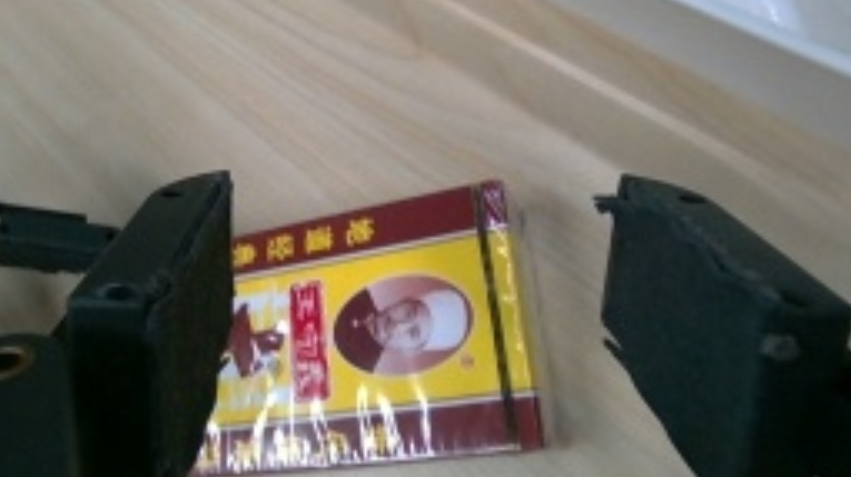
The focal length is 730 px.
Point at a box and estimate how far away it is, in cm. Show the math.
Position in the image: (378, 371)
Opposite edges: (346, 215), (369, 460)
Span in pixels = √((369 − 346)² + (460 − 215)²) = 246 px
Real span ≈ 5.7 cm
Depth = focal length × real span / span in pixels = 730 × 5.7 / 246 = 16.9 cm
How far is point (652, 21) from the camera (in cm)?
15.3
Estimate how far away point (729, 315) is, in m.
0.07
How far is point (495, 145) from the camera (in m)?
0.19
